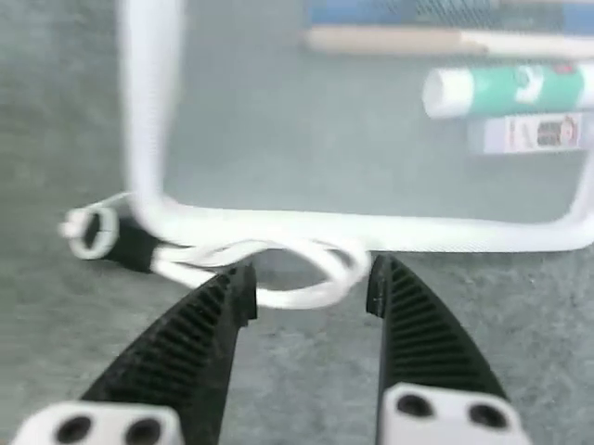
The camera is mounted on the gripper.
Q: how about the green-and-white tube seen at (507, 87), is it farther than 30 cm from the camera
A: nope
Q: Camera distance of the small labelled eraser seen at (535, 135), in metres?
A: Somewhere near 0.185 m.
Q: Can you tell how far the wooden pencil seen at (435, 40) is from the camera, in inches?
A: 6.8 in.
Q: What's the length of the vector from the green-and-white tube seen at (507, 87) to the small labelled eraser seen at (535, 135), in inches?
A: Looks like 1.0 in.
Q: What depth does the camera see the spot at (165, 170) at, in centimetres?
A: 17.2 cm, roughly.
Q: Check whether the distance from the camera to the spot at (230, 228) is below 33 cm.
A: yep
